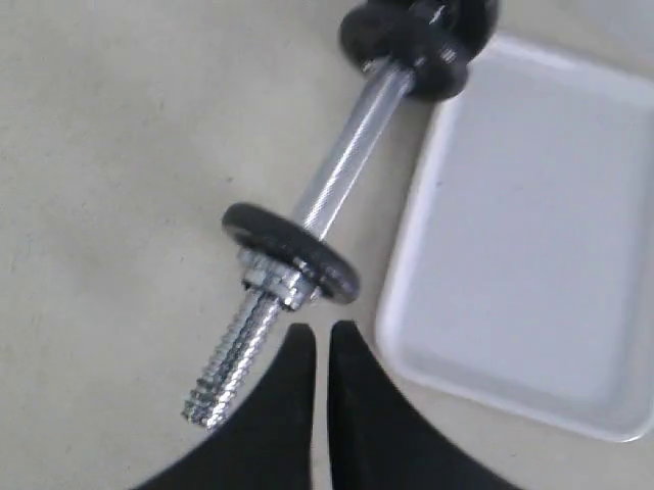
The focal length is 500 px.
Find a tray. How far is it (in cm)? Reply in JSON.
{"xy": [514, 308], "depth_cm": 35.1}
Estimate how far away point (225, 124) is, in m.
0.372
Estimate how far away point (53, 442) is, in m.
0.312
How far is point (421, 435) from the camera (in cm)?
7.3
